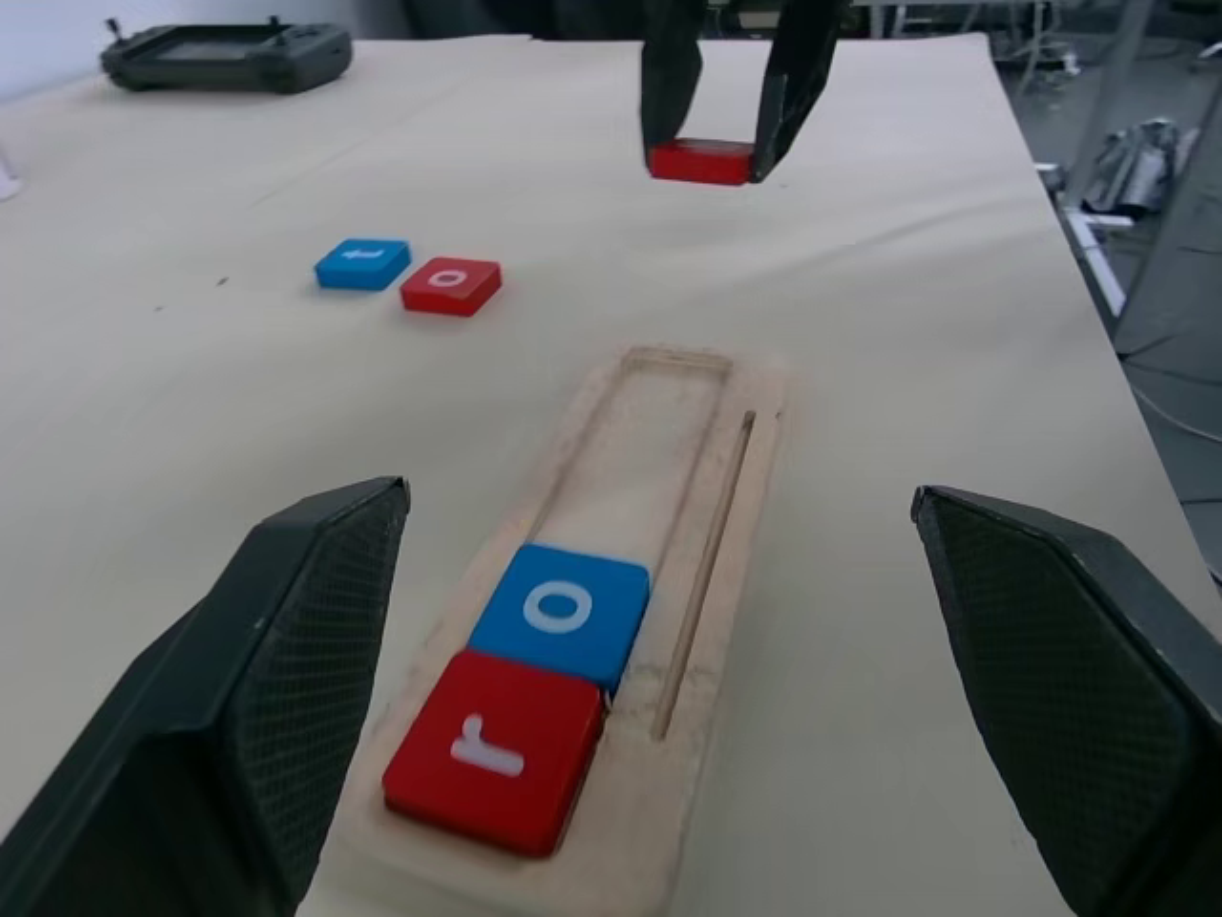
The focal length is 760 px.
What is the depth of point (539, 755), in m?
0.123
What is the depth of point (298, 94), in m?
0.573
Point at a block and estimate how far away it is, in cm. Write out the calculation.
Pixel: (489, 763)
Endpoints: (414, 721), (582, 778)
Apparent size = sqrt((582 - 414)^2 + (778 - 721)^2) = 177 px
Real size: about 3.0 cm
Depth = focal length * real size / apparent size = 760 * 3.0 / 177 = 12.9 cm
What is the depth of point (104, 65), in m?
0.598
